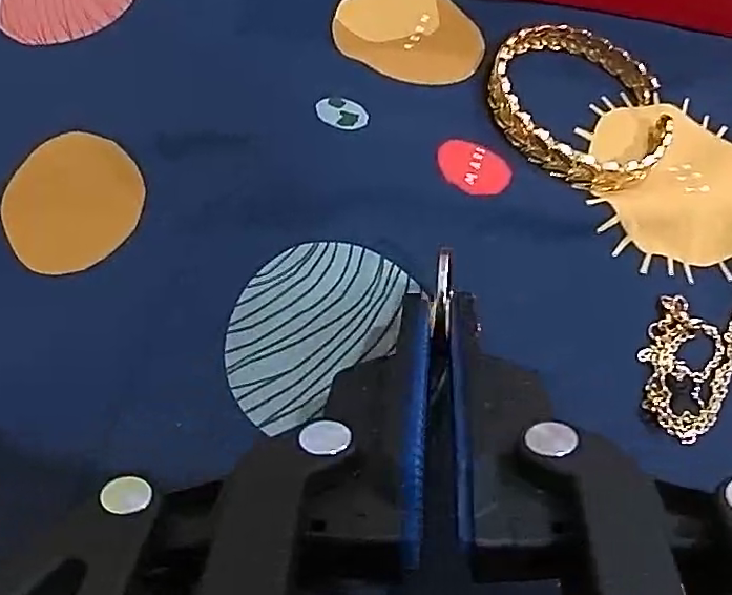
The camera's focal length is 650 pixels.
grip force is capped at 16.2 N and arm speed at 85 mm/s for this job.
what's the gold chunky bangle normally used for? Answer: wearing on the wrist
How far is the spot at (317,540) to the navy planet-print bedspread near (82,198)? Reply in plain English. Answer: They're about 10.5 cm apart.
The navy planet-print bedspread near (82,198): how much farther than the spot at (487,435)? Reply in plain English. Answer: Just about 5.4 cm.
distance camera the spot at (317,540)
Reply in plain English. Answer: I'd say 7.2 cm.
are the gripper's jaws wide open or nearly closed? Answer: nearly closed
Is the spot at (576,325) less than 30 cm from the camera? Answer: Yes.
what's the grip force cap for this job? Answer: the grip force is capped at 16.2 N.
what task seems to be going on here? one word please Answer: grasping
